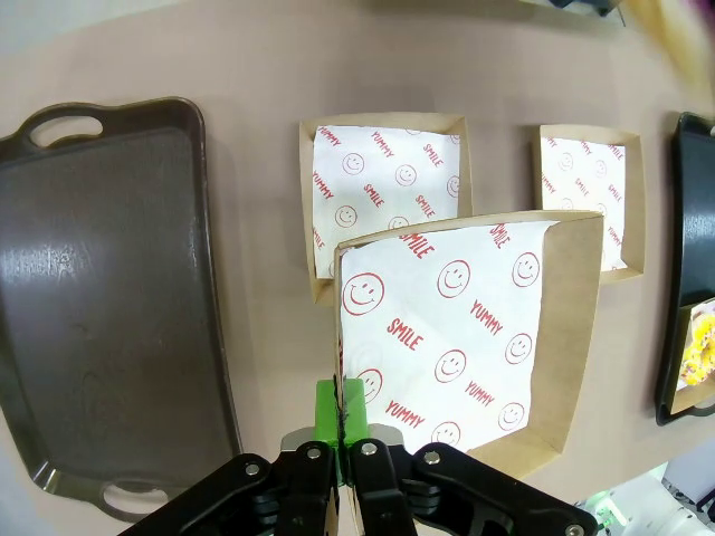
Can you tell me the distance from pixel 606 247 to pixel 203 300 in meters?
0.389

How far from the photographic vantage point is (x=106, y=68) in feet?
0.940

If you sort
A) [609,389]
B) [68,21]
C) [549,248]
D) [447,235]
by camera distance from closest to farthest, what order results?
[447,235]
[549,248]
[68,21]
[609,389]

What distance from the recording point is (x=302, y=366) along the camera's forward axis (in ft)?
1.150

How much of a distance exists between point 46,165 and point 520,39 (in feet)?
1.512

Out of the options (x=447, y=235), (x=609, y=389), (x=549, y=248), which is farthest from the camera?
(x=609, y=389)

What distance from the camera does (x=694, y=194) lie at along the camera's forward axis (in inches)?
13.78

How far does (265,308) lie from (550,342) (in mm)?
231

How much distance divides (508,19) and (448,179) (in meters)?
0.180

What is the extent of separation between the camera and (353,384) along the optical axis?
0.135 meters

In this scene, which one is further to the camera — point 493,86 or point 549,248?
point 493,86

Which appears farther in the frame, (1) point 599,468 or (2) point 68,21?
(1) point 599,468

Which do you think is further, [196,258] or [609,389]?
[609,389]

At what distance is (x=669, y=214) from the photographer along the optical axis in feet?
1.195

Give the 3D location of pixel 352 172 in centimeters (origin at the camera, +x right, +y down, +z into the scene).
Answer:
(0.2, -8.4, 32.3)

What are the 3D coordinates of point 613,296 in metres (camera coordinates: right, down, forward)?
(0.287, 0.022, 0.377)

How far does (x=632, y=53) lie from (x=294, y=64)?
0.374m

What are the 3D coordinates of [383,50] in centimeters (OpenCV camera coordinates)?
(2.9, -19.5, 31.3)

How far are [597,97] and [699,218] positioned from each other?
0.205 m

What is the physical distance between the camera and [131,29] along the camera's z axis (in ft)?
0.931

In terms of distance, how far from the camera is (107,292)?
0.315 m

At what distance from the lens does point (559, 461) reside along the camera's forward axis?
40.9cm

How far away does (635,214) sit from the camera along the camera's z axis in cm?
34.6
